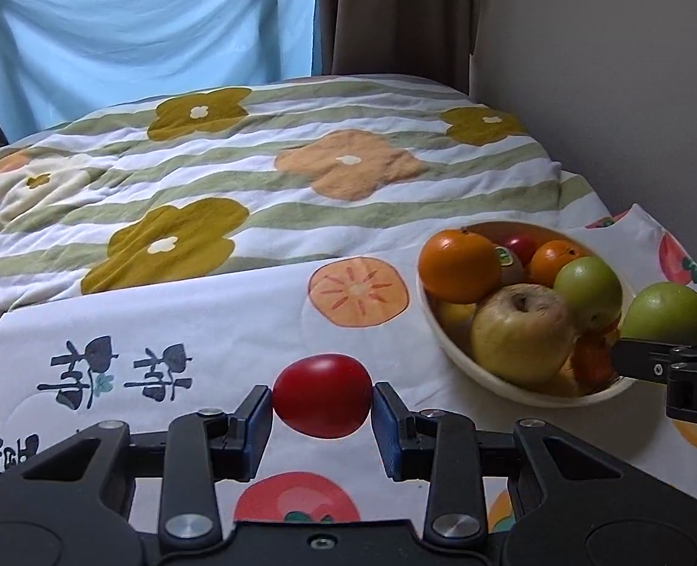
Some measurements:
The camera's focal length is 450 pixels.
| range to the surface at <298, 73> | 59.4 in |
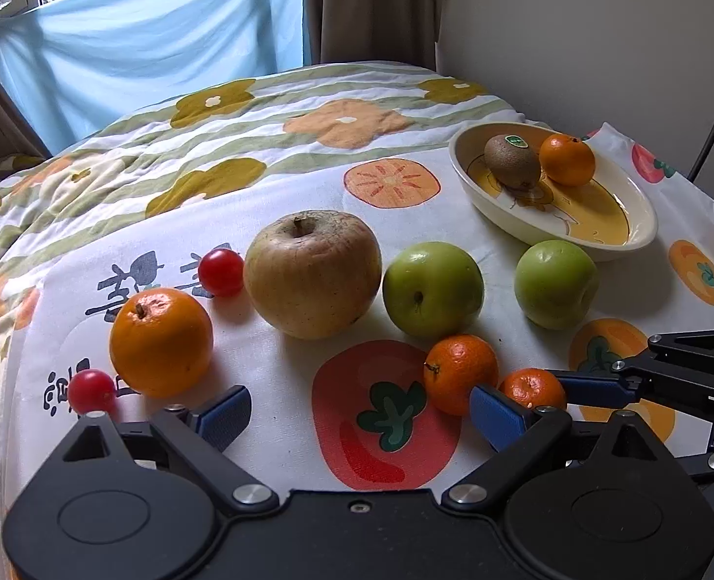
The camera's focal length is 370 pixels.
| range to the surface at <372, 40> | 48.2 in |
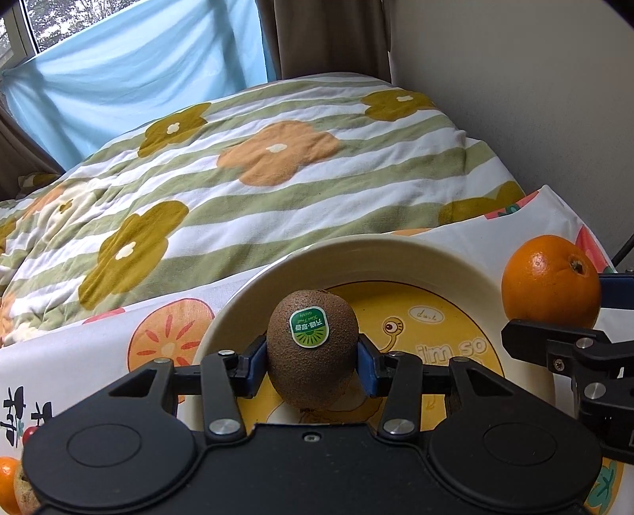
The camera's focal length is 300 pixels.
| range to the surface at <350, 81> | 34.8 in |
